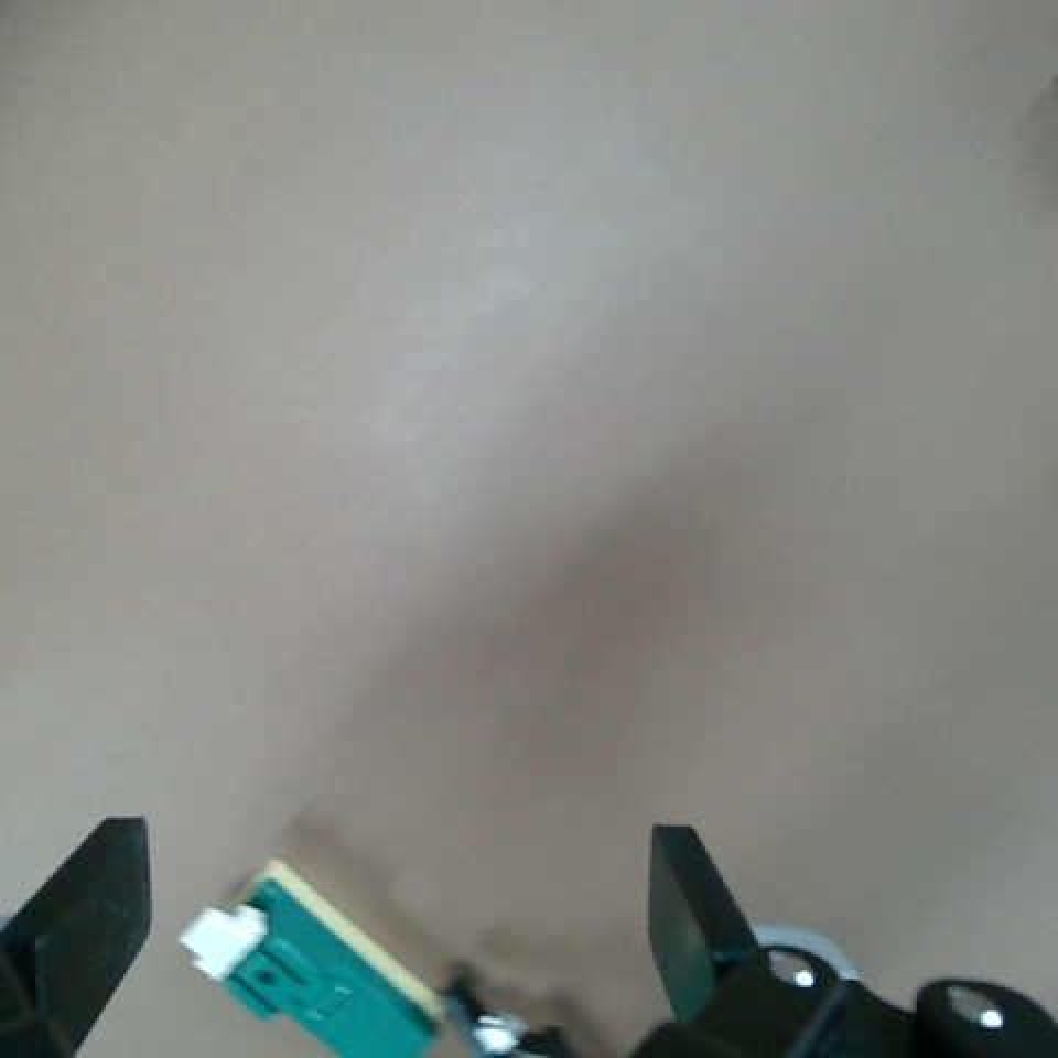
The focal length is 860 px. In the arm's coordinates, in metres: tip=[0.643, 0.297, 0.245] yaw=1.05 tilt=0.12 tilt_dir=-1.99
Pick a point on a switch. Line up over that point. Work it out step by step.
Switch: at (318, 979)
Spot straight below the gripper: (498, 588)
Offset right in the picture ≈ -0.085 m
Offset up in the picture ≈ -0.183 m
Picture right, in the arm's axes = (cos(yaw), sin(yaw)) = (cos(1.05), sin(1.05)) = (0.498, 0.867)
Picture up, in the arm's axes = (-sin(yaw), cos(yaw)) = (-0.867, 0.498)
Move = offset right × picture right + offset up × picture up = -0.085 × (0.498, 0.867) + (-0.183) × (-0.867, 0.498) = (0.116, -0.165) m
Goal = tip + move = (0.643, 0.297) + (0.116, -0.165) = (0.759, 0.132) m
Distance to move = √(0.116² + (-0.165)²) = 0.202 m
Lined up before moving (within 0.02 m)? 0.202 ≥ 0.02, so no
